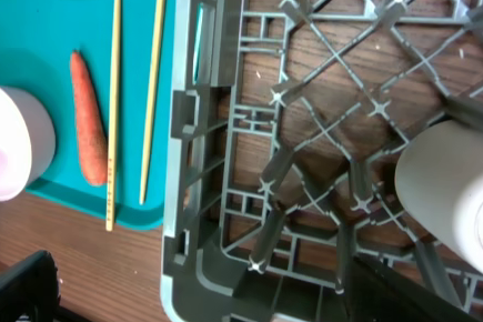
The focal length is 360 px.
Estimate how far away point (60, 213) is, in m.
0.407
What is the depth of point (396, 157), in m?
0.257
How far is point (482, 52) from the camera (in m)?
0.233
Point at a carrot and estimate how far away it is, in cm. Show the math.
Pixel: (88, 122)
Endpoints: (82, 59), (97, 186)
Size in pixels = sqrt((97 - 82)**2 + (186 - 59)**2) = 128 px
Physical size ~ 12.1 cm
Distance = focal length * physical size / size in pixels = 360 * 12.1 / 128 = 34.0 cm
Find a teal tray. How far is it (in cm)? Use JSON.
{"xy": [19, 24], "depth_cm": 37.2}
